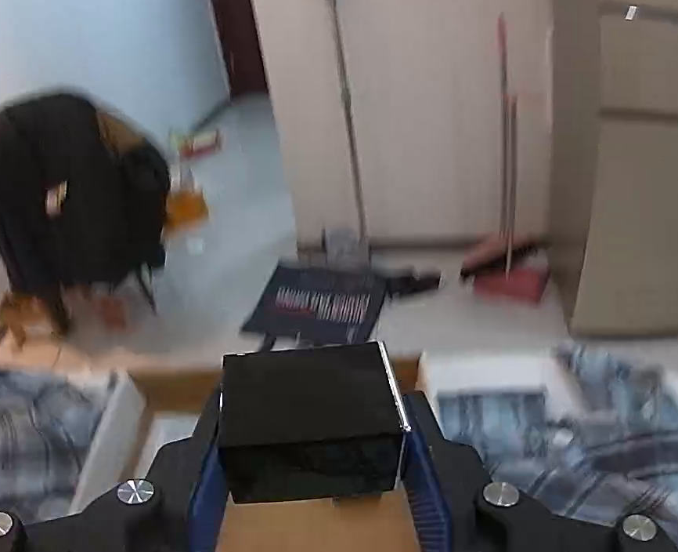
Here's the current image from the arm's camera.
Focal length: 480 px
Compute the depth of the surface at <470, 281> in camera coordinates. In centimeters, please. 161.0 cm.
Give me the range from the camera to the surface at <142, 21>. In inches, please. 107.7 in.
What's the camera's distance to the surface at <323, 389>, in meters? 0.109 m.
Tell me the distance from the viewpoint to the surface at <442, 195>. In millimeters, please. 1646 mm.
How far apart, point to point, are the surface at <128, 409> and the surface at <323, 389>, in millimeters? 300 mm.
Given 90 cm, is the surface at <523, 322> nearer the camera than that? No.
